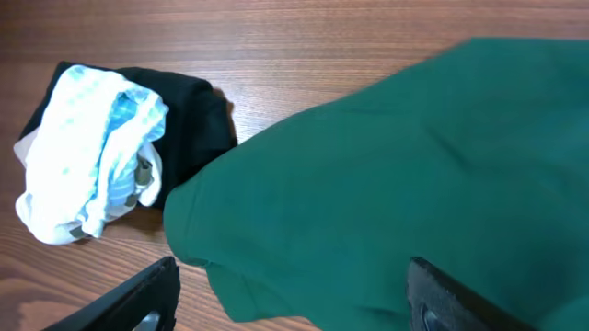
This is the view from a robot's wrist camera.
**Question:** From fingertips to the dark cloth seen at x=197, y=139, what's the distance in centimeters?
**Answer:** 27.6

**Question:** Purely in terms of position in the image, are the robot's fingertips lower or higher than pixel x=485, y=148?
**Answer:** lower

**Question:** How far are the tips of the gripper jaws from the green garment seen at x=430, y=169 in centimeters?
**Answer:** 24.5

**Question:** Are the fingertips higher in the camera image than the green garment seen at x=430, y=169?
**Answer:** no

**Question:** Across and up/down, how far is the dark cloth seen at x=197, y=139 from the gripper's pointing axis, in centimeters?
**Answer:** left 11.1 and down 5.0

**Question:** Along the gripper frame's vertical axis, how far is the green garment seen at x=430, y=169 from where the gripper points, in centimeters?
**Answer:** down 6.1

